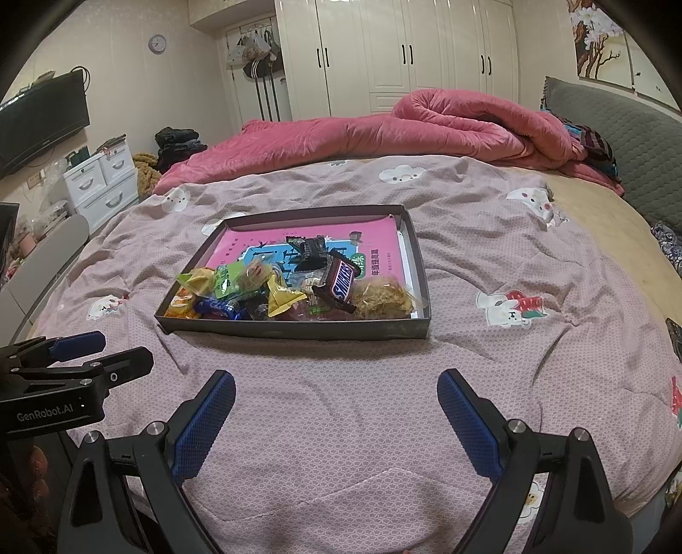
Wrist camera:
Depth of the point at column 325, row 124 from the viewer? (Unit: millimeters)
698 mm, roughly.
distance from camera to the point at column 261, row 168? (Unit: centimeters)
The camera is 68.7 cm from the point at column 261, row 168.
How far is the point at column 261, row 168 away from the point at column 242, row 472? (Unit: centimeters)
Looks like 75.5 cm.
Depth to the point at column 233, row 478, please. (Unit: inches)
The depth is 6.1 in.
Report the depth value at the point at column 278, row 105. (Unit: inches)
It's about 100.6 in away.
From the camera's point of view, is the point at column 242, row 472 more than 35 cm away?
no
